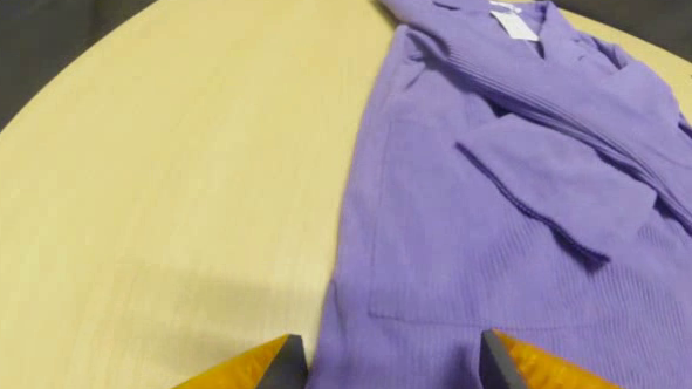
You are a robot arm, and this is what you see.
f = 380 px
Question: Where along the depth axis is the wooden table at <149, 169>, counting from the camera? Use a full sentence.
Answer: The wooden table at <149, 169> sits 0.231 meters from the camera.

Question: Tell me which of point <315, 218> and point <389, 377> sits nearer to the lens. Use a full sentence.
Answer: In the comparison between point <315, 218> and point <389, 377>, the closer to the camera is point <389, 377>.

Question: Distance from camera: which is greater, point <233, 294> or the purple garment at <513, 227>? Use a full sentence.
Answer: Between point <233, 294> and the purple garment at <513, 227>, the one lying at greater depth is the purple garment at <513, 227>.

